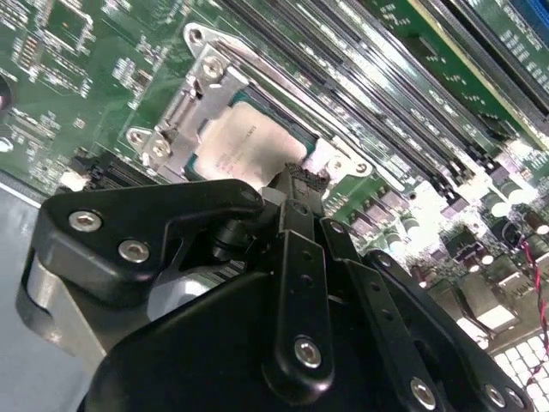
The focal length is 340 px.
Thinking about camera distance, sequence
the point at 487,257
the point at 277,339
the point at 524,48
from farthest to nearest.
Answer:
1. the point at 487,257
2. the point at 524,48
3. the point at 277,339

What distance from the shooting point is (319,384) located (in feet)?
0.193

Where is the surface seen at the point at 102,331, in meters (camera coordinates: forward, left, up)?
(0.063, 0.032, -0.024)

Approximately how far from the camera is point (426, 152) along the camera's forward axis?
15.7 centimetres

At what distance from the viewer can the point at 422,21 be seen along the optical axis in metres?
0.104

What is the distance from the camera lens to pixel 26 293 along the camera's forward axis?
7.4cm

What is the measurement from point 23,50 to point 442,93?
179 millimetres

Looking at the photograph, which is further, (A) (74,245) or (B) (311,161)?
(B) (311,161)

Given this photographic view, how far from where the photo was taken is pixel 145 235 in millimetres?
75

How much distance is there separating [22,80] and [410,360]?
0.608 feet

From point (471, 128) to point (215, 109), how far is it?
0.366ft

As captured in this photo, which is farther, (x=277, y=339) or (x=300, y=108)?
(x=300, y=108)

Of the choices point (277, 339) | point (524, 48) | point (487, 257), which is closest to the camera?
point (277, 339)

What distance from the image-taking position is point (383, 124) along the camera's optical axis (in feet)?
0.498

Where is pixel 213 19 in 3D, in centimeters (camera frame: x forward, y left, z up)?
(13.4, 2.4, 7.3)

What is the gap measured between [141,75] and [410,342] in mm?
143

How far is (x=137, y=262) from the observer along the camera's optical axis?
0.068 metres

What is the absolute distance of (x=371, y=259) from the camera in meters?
0.116

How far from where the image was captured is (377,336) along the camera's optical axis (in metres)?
0.075

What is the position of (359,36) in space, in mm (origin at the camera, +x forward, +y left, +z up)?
(133, -34, 66)

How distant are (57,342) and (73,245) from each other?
0.083ft

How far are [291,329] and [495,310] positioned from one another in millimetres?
158

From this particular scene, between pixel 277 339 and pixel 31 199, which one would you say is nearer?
pixel 277 339
